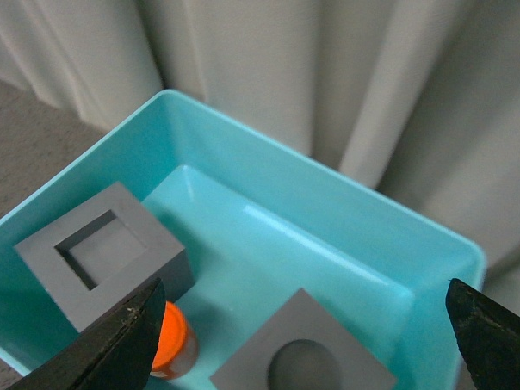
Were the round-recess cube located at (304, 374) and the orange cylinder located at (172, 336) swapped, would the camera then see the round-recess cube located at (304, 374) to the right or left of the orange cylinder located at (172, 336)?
left

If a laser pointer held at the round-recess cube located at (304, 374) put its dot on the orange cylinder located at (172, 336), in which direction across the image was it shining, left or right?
left

